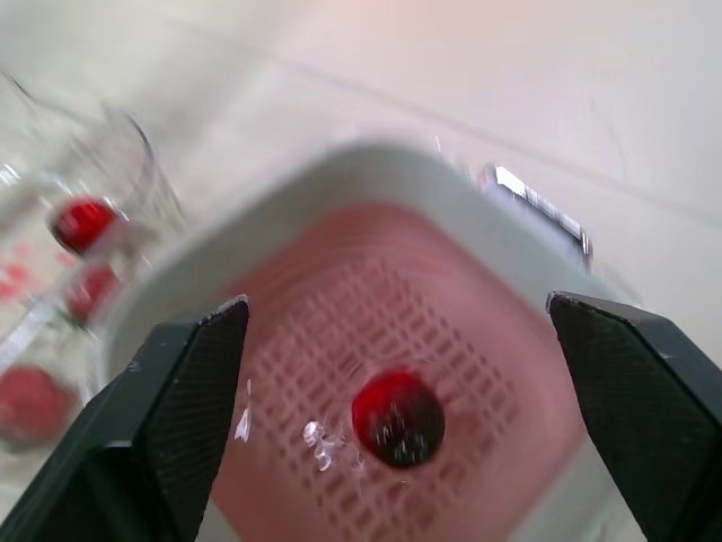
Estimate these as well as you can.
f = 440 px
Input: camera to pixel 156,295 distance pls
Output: Around 158 millimeters.
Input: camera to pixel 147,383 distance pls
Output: Around 63 millimeters.
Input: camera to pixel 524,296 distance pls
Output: Around 184 millimeters.
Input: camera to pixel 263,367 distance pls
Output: Around 190 millimeters.
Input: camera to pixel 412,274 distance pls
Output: Around 198 millimeters.
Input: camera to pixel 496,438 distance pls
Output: Around 174 millimeters.
